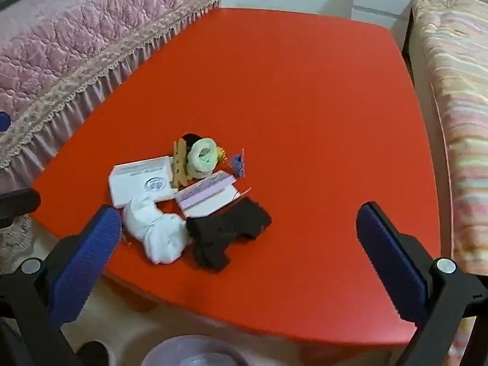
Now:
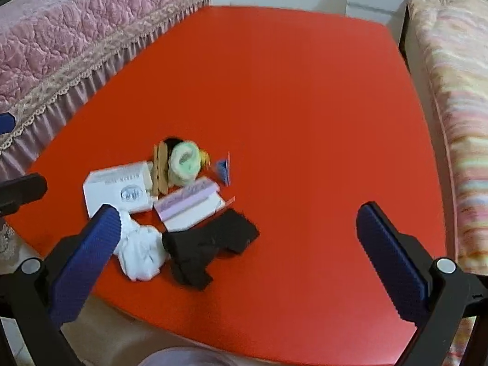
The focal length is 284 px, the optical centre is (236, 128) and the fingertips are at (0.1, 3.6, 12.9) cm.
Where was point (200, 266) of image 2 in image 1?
[219, 250]
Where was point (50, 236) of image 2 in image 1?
[67, 228]
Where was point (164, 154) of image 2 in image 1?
[183, 149]
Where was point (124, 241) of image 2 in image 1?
[150, 227]
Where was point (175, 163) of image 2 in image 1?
[194, 157]
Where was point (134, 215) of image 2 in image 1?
[159, 203]
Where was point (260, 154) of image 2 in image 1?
[272, 150]
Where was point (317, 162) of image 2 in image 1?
[324, 158]
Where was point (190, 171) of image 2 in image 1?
[208, 165]
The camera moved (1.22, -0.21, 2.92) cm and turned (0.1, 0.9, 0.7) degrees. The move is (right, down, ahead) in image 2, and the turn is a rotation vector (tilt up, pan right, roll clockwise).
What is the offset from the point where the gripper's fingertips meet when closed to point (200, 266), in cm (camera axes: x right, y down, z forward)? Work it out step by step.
In image 1: (219, 250)
Lens distortion: too large to triangulate
Depth ≈ 20.4 cm
Right of the camera ≈ -2.9 cm
Down from the camera ≈ 10.9 cm
Offset = (right, down, depth) - fingertips = (-2.9, 10.9, 20.4) - (0.1, 3.6, 12.9) = (-3.0, 7.3, 7.5) cm
Between the fingers? no
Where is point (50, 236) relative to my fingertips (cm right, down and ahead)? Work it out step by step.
In image 1: (67, 228)
Lens distortion: too large to triangulate
Depth ≈ 24.9 cm
Right of the camera ≈ -20.7 cm
Down from the camera ≈ 12.0 cm
Offset = (right, down, depth) - fingertips = (-20.7, 12.0, 24.9) - (0.1, 3.6, 12.9) = (-20.8, 8.4, 12.0) cm
Between the fingers? no
